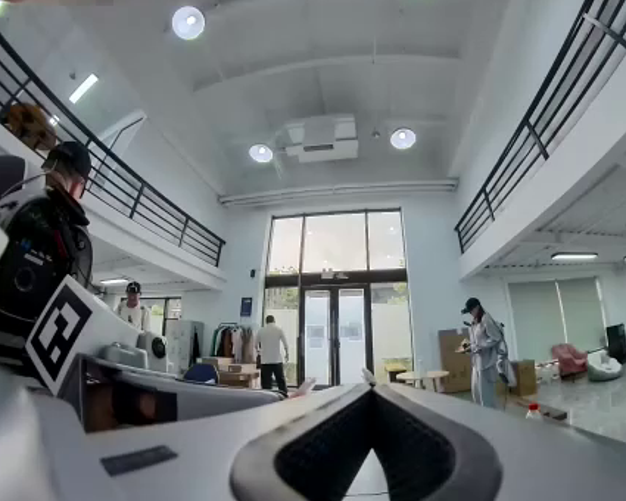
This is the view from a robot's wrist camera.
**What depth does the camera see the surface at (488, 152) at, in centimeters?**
274.9

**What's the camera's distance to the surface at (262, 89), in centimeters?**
376.8

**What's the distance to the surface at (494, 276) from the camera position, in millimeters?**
3523

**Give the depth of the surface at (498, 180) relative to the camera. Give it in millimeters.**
2443

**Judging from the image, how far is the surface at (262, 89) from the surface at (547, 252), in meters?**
5.974

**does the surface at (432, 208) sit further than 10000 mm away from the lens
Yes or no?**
No.

